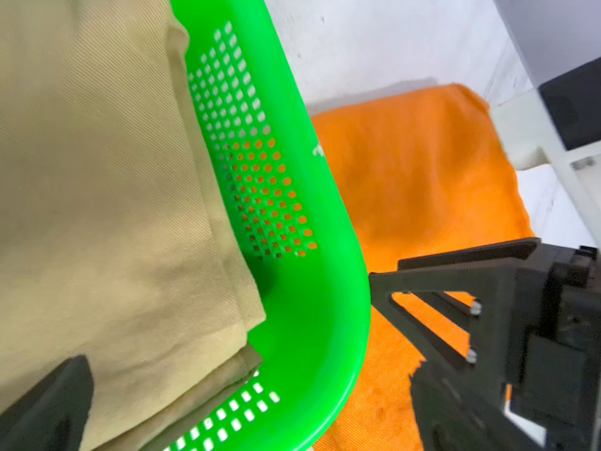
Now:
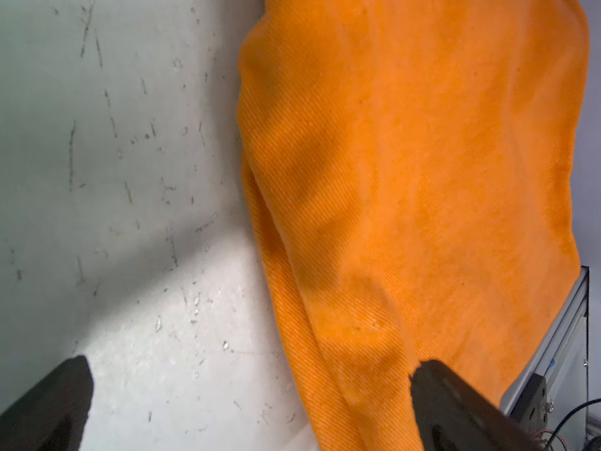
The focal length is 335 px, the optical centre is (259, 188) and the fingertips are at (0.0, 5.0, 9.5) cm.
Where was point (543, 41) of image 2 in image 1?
[458, 138]
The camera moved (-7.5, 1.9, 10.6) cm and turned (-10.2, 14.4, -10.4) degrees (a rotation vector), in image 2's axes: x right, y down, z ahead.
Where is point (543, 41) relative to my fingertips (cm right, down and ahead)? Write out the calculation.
In image 1: (458, 138)
Lens distortion: small
Corrected for the turn = (458, 138) rotated by (10.2, -14.4, 10.4) degrees = (372, 111)
Shift in x = 372 − 543 = -171 px
Pixels from centre = 372 − 259 = 113 px
Depth = (focal length × move right − pixels from centre × move ahead) ÷ shift = (335 × (-7.5) − 113 × 10.6) ÷ (-171) = (-2512.5 − 1197.8) ÷ (-171) = -3710.3 ÷ (-171) = 21.7 cm
Right of the camera ≈ 18.5 cm
Down from the camera ≈ -9.0 cm
Offset = (right, down, depth) − fingertips = (18.5, -9.0, 21.7) − (0.0, 5.0, 9.5) = (18.5, -14.0, 12.2) cm
Is that point where the fingertips would close? no
